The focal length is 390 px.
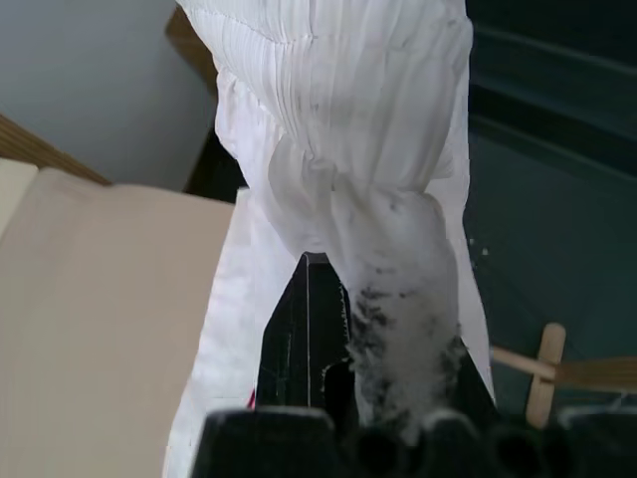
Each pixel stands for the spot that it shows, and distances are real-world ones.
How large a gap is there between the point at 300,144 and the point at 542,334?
3.517 feet

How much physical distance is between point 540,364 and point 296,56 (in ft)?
3.42

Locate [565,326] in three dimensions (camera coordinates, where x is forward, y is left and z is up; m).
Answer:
(0.971, -0.626, -0.221)

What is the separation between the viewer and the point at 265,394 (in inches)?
2.58

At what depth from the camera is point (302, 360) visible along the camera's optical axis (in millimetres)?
66

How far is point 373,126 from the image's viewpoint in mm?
71

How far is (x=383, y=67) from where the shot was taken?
0.07 metres

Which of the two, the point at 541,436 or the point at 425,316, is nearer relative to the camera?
the point at 541,436

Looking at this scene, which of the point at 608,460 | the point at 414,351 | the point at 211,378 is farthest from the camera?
the point at 211,378

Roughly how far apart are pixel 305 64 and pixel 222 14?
2.07 inches

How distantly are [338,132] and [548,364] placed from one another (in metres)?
1.04

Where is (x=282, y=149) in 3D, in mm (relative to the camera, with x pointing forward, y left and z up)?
(96, 8, 21)

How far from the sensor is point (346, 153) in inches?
2.91

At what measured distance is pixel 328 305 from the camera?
0.07 m

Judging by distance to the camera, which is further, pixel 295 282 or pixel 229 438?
pixel 295 282

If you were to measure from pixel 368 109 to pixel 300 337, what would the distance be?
1.67 inches

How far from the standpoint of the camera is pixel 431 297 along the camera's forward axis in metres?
0.07

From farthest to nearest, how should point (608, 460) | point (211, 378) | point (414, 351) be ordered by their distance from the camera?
1. point (211, 378)
2. point (414, 351)
3. point (608, 460)

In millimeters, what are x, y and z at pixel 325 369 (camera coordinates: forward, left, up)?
(65, -2, -22)

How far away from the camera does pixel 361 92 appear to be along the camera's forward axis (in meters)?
0.07

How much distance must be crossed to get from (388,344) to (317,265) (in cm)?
2.0

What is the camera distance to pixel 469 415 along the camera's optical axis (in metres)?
0.06

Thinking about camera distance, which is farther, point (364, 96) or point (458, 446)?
point (364, 96)
